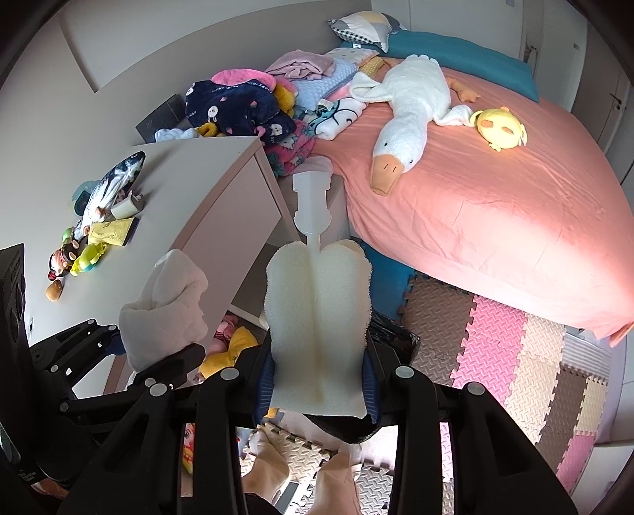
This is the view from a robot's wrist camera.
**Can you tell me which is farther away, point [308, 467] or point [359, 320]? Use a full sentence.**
Of point [308, 467] and point [359, 320], the more distant from the viewpoint is point [308, 467].

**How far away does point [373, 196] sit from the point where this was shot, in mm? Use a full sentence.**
From the lens, point [373, 196] is about 686 millimetres away.

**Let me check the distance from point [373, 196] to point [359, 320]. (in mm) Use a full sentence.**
distance from point [373, 196] to point [359, 320] is roughly 655 millimetres

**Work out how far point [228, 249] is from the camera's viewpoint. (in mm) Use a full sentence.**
The range from the camera to point [228, 249] is 346 millimetres.

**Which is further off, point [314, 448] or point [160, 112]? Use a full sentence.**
Measured from the camera, the farther of point [314, 448] and point [160, 112] is point [314, 448].

